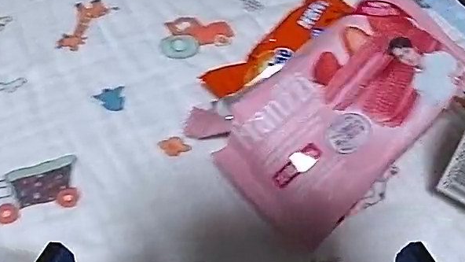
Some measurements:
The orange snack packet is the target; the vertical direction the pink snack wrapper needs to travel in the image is up.
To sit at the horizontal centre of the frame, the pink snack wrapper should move left.
